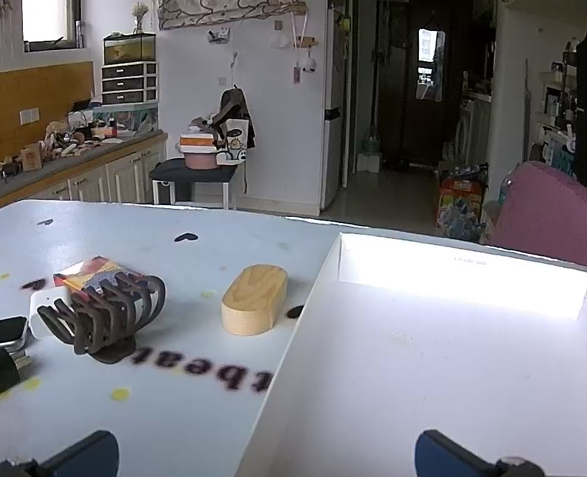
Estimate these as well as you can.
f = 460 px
Operator: What is the Euclidean distance between point (44, 445) and point (183, 462)?
A. 0.07 m
B. 0.04 m
C. 0.03 m
D. 0.10 m
Robot: D
Operator: Which of these is closer to the viewer: point (261, 395) or point (464, 99)?
A. point (464, 99)
B. point (261, 395)
Robot: B
Operator: I need the depth offset of point (301, 44) relative to point (183, 462), please.
A. 1.11 m
B. 2.40 m
C. 5.20 m
Robot: B
Operator: depth of point (91, 157)
A. 2.27 m
B. 1.03 m
Robot: A
Operator: Find the real distance, not the image one, between point (301, 44) and point (464, 99).
A. 3.57 m
B. 1.11 m
C. 1.99 m
D. 0.62 m
Robot: C
Operator: What is the depth value of point (44, 445)?
A. 0.24 m
B. 0.50 m
Robot: A
Operator: I want to know how far point (287, 140) is from point (261, 395).
A. 2.68 m
B. 3.88 m
Robot: A
Operator: 5.7 m — is point (287, 140) closer than that to the camera?
A. Yes
B. No
Robot: A
